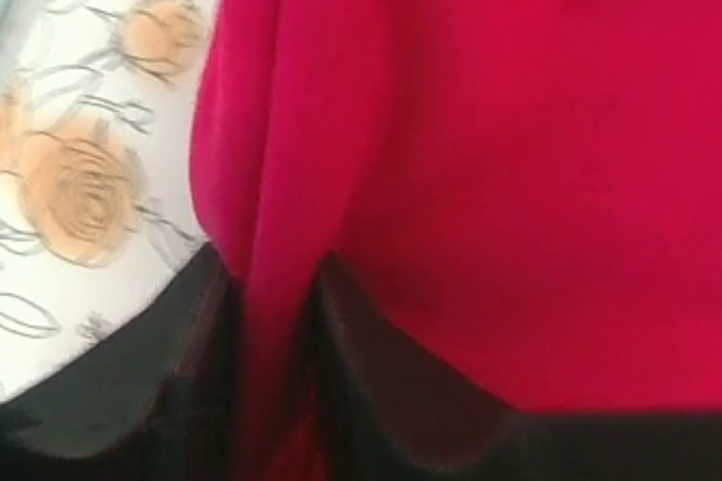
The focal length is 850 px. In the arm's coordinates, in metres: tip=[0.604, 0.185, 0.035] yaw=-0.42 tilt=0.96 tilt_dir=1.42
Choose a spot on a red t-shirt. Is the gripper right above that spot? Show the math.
Red t-shirt: at (617, 26)
Spot straight below the gripper: (297, 258)
Gap right in the picture ≈ 0.057 m
Gap up in the picture ≈ 0.041 m
Picture right, in the arm's axes = (cos(yaw), sin(yaw)) = (cos(-0.42), sin(-0.42)) = (0.913, -0.408)
Picture up, in the arm's axes = (-sin(yaw), cos(yaw)) = (0.408, 0.913)
Move = gap right × picture right + gap up × picture up = 0.057 × (0.913, -0.408) + 0.041 × (0.408, 0.913) = (0.069, 0.014) m
Target = tip + move = (0.604, 0.185) + (0.069, 0.014) = (0.673, 0.199) m
Length of the move = √(0.069² + 0.014²) = 0.070 m
Lined up (within 0.02 m)? 0.070 ≥ 0.02, so no
